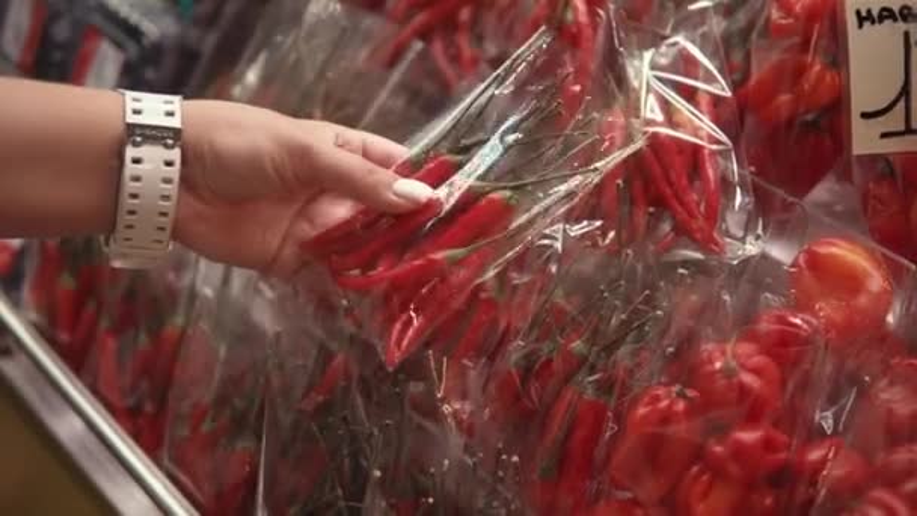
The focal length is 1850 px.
> Check whether the distance from the camera to the red chili pepper at (373, 218) is below 120 cm.
a. No
b. Yes
b
> Find the distance between the red chili pepper at (373, 218) and the packaged red chili pepper at (481, 192).
a. 3 cm
b. 1 cm
c. 5 cm
d. 2 cm
c
> Estimate the camera's range to the packaged red chili pepper at (481, 192).
a. 81 cm
b. 12 cm
c. 23 cm
d. 43 cm
a
